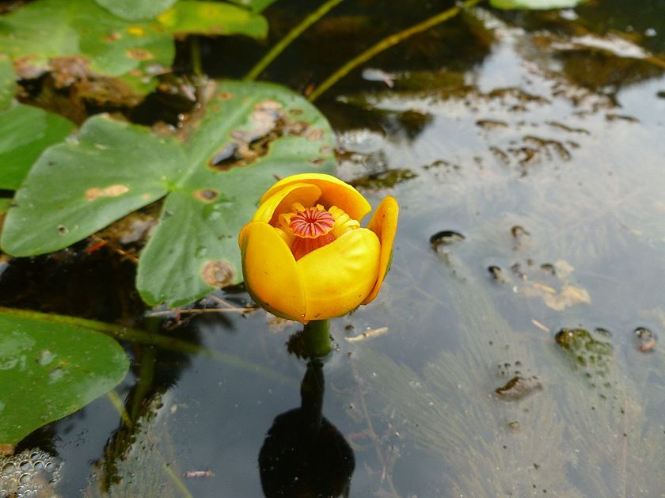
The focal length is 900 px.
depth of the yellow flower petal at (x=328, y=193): 27.6 centimetres.
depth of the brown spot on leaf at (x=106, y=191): 33.3 centimetres.
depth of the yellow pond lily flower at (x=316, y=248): 26.6 centimetres.
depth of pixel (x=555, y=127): 40.6 centimetres.
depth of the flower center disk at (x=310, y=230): 25.7 centimetres.
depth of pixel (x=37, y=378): 29.0 centimetres.
